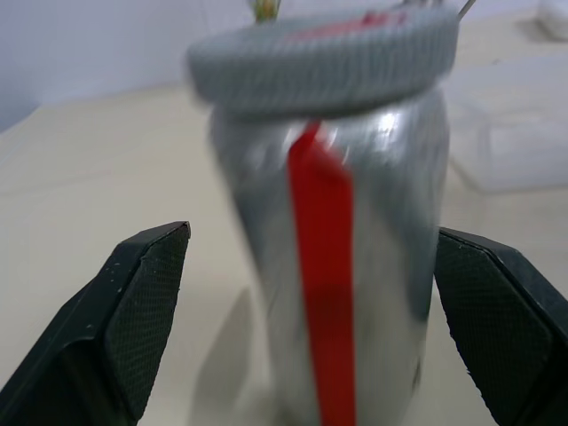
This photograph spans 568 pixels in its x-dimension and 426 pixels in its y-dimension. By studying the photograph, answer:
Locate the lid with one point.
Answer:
(325, 56)

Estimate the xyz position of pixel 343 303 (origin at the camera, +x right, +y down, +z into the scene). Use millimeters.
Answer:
(12, 18, 69)

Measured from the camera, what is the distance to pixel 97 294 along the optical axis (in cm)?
6.2

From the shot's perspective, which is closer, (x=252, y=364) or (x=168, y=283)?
(x=168, y=283)

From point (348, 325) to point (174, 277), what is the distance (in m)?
0.045

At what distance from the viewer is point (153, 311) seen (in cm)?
7.3

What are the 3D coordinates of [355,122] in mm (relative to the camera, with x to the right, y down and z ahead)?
(12, -15, 57)

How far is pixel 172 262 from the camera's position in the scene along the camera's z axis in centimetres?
8.7

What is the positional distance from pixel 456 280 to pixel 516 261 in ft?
0.049

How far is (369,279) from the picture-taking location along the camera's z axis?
6.8 cm

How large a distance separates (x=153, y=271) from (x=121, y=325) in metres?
0.015

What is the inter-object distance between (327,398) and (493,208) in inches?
6.90

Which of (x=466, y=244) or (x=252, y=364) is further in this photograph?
(x=252, y=364)

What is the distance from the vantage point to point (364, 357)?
78 mm

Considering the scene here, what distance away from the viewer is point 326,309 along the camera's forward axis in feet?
0.229

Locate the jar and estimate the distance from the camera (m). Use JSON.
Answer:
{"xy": [328, 256], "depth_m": 0.063}

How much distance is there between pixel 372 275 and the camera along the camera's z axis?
6.7cm

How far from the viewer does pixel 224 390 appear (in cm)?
13.3
